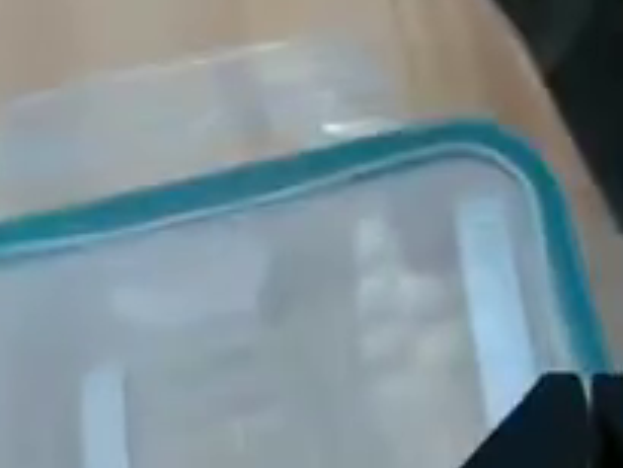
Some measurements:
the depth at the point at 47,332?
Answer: 0.301 metres from the camera.
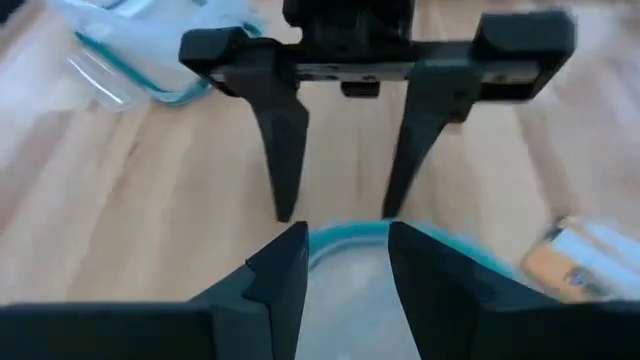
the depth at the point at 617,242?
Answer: 0.186 metres from the camera.
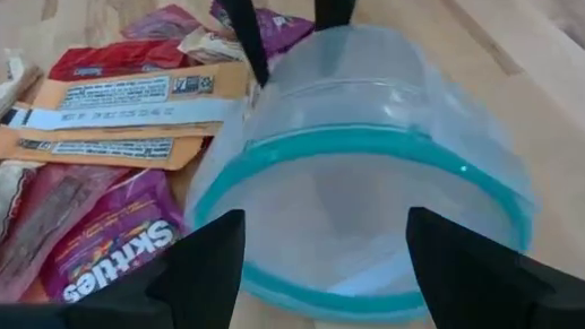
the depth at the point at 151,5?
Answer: 0.320 metres from the camera.
